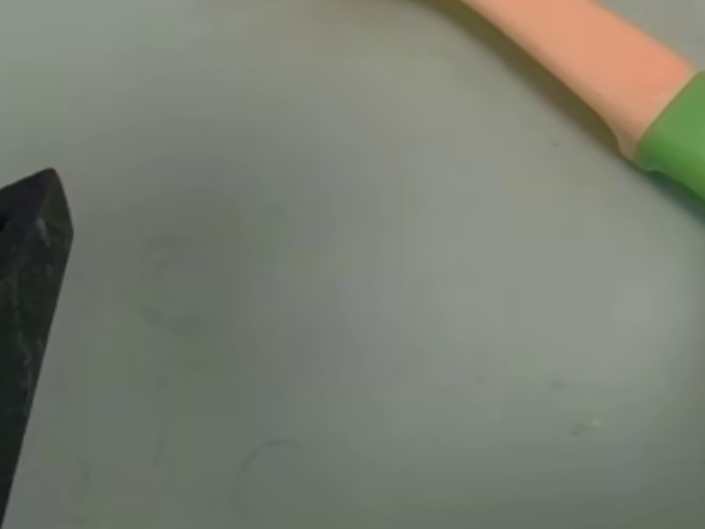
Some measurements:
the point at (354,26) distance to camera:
179 millimetres
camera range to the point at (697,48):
167 millimetres
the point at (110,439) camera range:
169 millimetres
